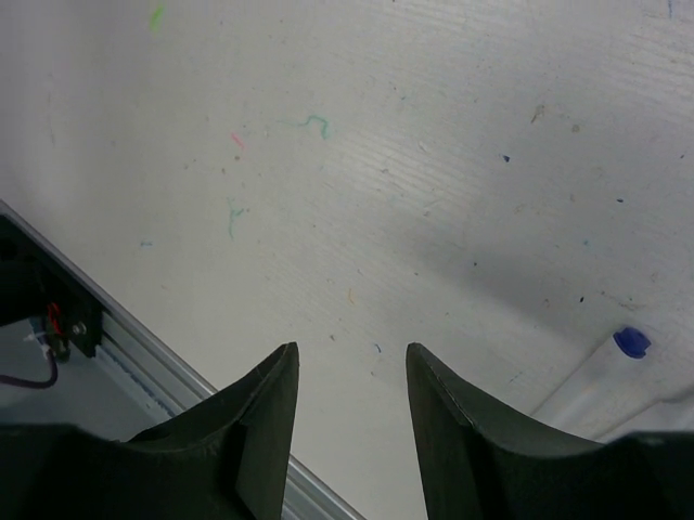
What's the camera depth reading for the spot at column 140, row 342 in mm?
386
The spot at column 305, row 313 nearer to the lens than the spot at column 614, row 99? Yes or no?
No
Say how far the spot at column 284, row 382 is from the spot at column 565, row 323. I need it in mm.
126
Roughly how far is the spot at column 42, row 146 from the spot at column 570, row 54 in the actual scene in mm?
437
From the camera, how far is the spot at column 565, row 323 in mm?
181
